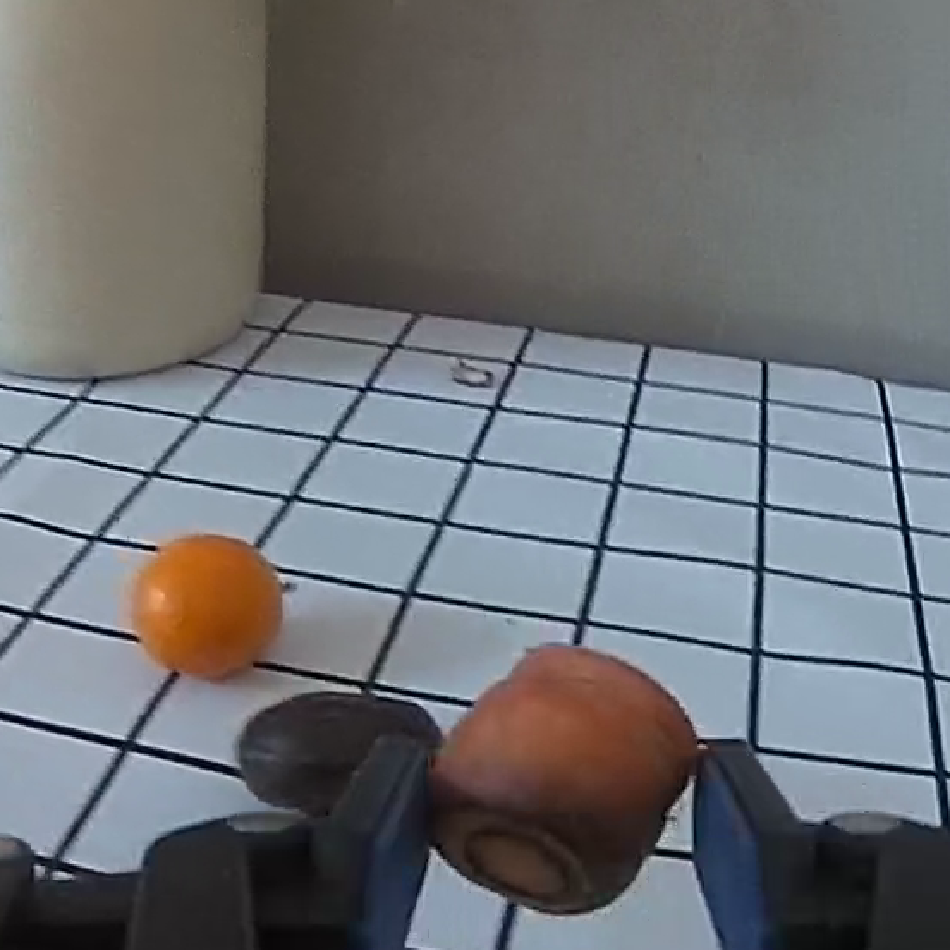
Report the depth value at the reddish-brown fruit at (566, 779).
I'd estimate 13.5 cm.
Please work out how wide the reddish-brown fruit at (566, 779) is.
roughly 2.6 cm
